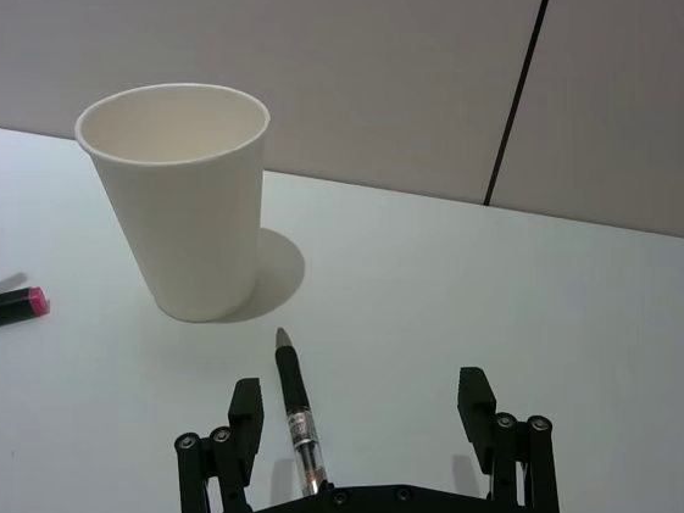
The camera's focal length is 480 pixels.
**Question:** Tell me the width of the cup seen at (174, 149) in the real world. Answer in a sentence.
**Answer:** For the cup seen at (174, 149), the width is 7.8 cm.

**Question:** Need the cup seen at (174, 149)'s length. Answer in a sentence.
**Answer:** The estimated length of the cup seen at (174, 149) is 13.2 cm.

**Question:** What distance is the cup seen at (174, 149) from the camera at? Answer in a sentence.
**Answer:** The depth of the cup seen at (174, 149) is 28.1 cm.

